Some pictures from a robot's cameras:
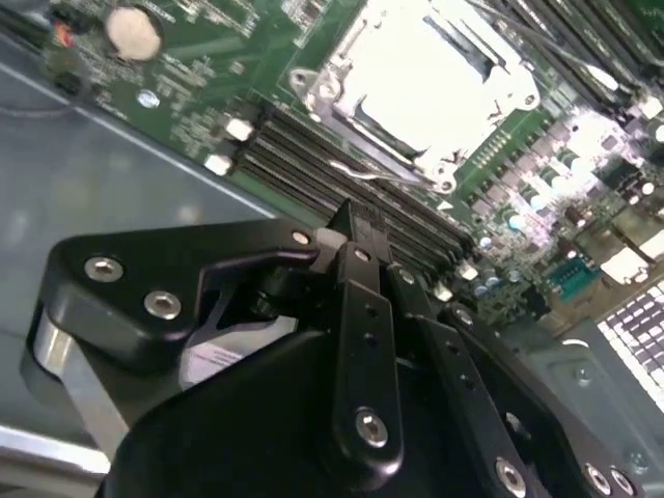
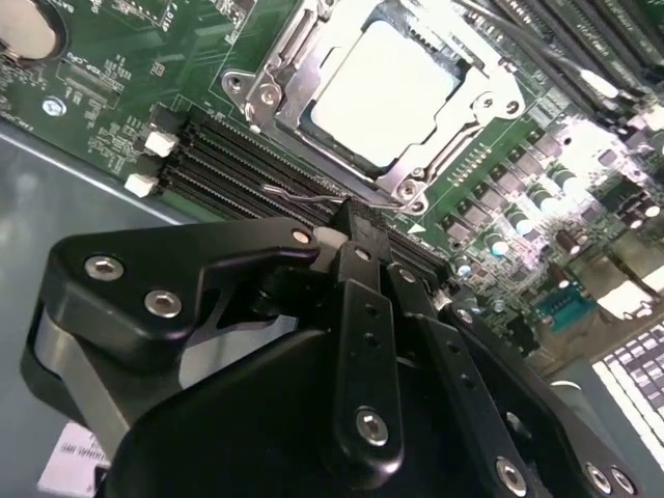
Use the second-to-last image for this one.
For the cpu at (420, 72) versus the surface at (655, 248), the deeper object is the surface at (655, 248).
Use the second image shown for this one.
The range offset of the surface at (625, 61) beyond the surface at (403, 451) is 9 cm.
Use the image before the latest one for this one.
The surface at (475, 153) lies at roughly 21 cm from the camera.
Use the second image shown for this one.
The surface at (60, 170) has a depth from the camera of 17 cm.
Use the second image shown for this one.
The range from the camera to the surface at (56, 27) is 14 cm.
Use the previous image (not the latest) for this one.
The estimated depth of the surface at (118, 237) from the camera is 8 cm.
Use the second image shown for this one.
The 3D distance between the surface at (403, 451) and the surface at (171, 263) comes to 6 cm.
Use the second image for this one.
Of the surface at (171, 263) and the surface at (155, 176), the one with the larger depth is the surface at (155, 176).
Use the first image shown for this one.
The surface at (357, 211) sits 15 cm from the camera.
